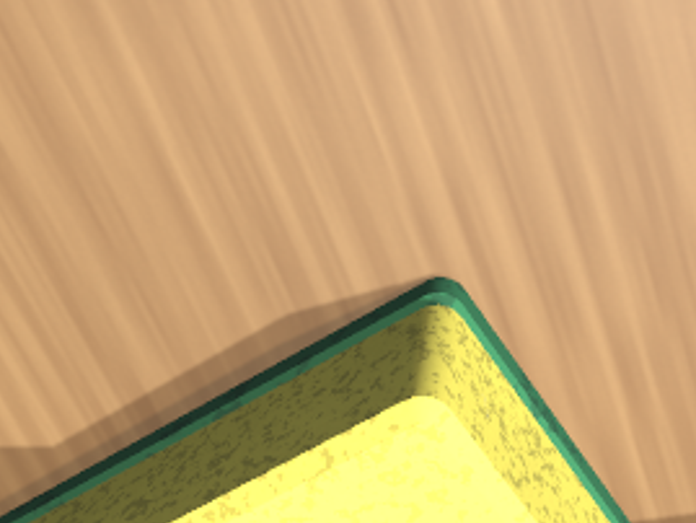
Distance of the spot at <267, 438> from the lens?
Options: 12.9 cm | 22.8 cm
12.9 cm
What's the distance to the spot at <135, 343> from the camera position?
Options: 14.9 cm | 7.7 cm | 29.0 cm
14.9 cm
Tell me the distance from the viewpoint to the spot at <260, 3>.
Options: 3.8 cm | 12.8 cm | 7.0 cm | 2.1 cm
12.8 cm
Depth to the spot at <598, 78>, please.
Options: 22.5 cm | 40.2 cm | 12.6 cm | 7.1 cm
12.6 cm
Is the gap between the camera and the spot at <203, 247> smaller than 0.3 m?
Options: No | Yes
Yes
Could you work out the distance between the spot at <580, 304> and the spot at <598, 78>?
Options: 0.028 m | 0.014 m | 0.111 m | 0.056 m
0.028 m
